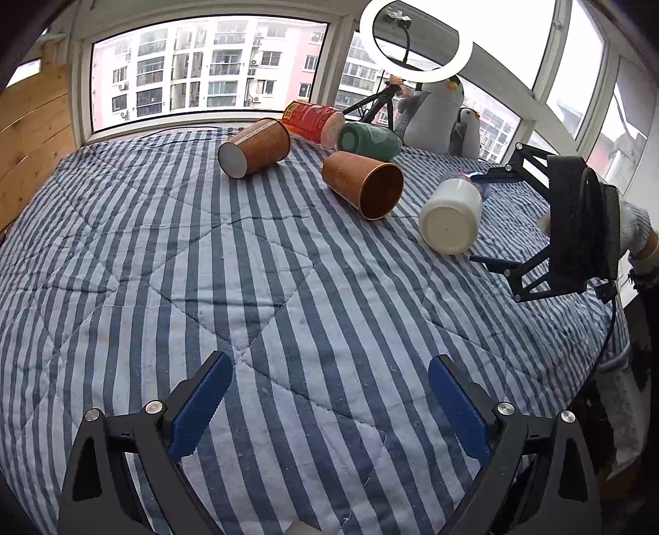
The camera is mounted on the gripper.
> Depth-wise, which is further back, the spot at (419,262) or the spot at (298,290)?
spot at (419,262)
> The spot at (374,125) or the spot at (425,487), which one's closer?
spot at (425,487)
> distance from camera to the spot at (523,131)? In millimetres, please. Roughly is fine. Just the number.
750
